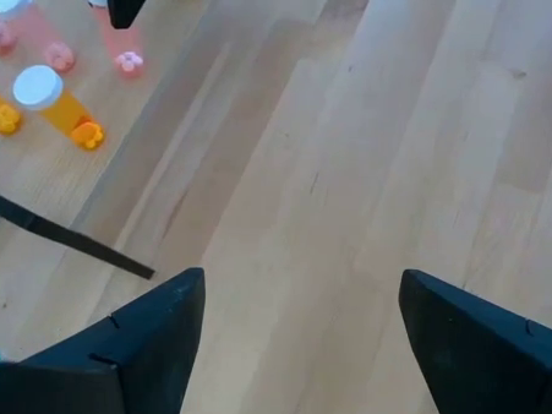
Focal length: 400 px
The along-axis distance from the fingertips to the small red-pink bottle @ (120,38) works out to 22 cm.
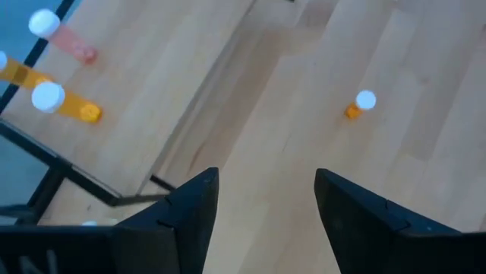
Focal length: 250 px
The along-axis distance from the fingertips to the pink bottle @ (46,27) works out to 16 cm.
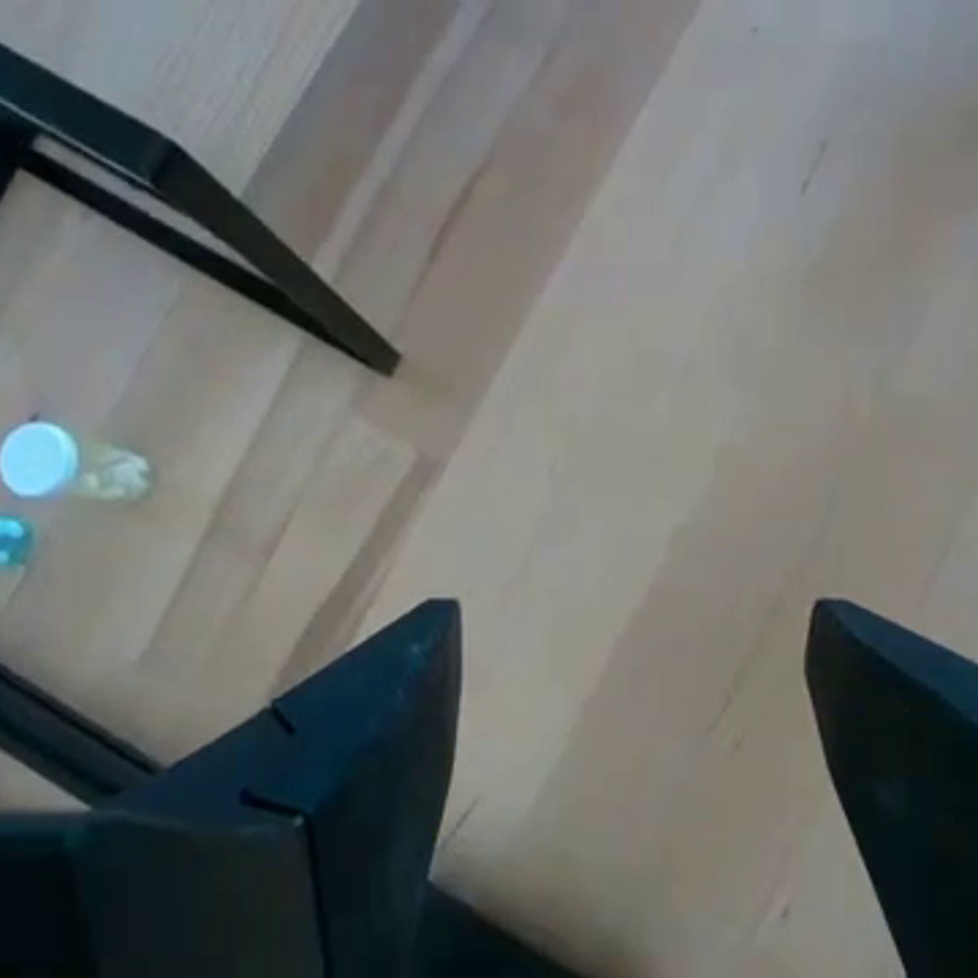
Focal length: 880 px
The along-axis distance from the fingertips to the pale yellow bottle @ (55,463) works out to 20 cm.
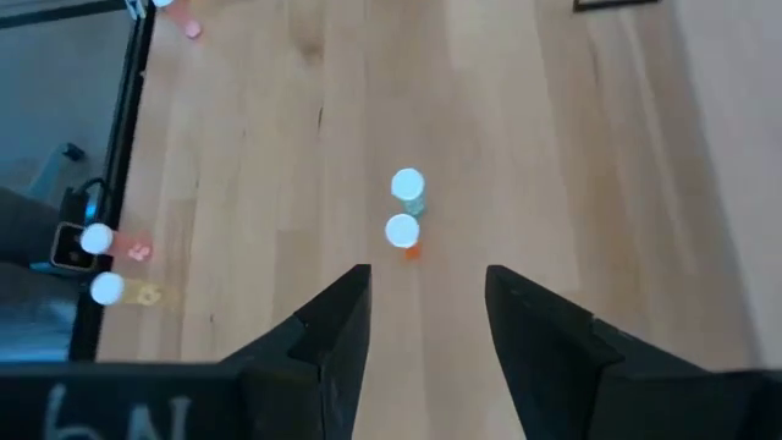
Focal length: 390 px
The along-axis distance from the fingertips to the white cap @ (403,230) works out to 19 cm.
